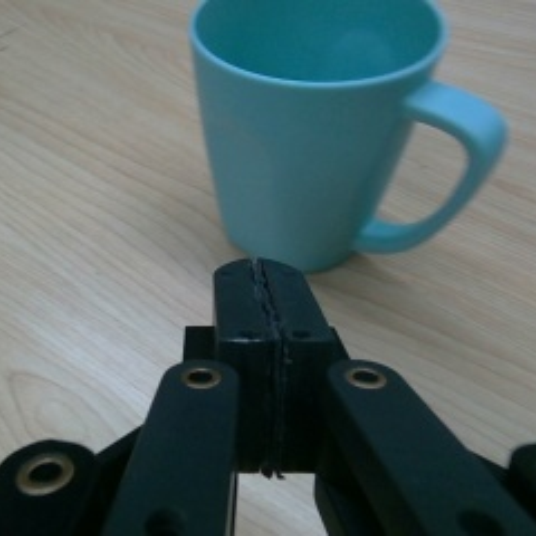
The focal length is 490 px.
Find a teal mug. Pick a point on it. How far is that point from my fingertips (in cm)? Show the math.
Where the fingertips would meet: at (252, 295), depth ≈ 11.2 cm
Teal mug: at (322, 123), depth ≈ 15.3 cm
Ahead = object depth − fingertip depth = 15.3 − 11.2 = 4.1 cm
Right of the fingertips ≈ 2.6 cm
Down from the fingertips ≈ -5.2 cm
Straight-line distance = √(ahead² + right² + down²) = √(4.1² + 2.6² + (-5.2)²) = 7.1 cm
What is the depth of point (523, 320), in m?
0.202
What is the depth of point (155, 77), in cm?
33.9
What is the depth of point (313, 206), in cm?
18.7
